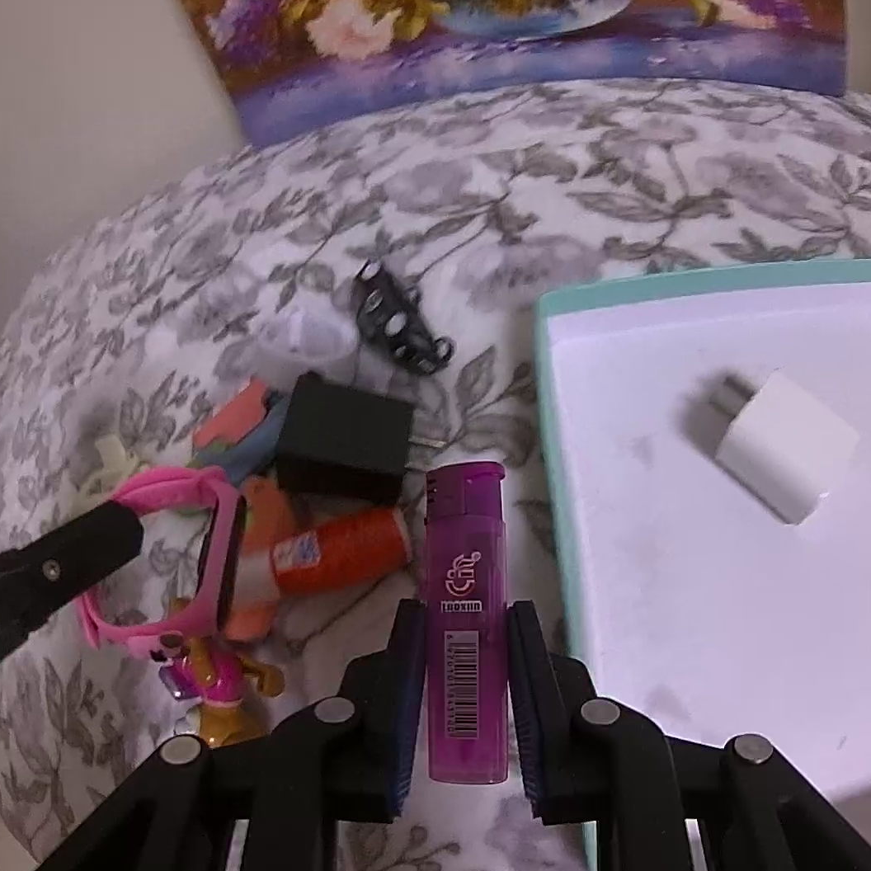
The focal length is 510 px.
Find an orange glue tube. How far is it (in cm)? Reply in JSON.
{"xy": [351, 549], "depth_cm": 18.6}
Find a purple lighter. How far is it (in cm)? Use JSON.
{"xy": [466, 524], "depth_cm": 12.3}
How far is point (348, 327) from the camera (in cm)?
22.8
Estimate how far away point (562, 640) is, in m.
0.17
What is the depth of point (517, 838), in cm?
14.7
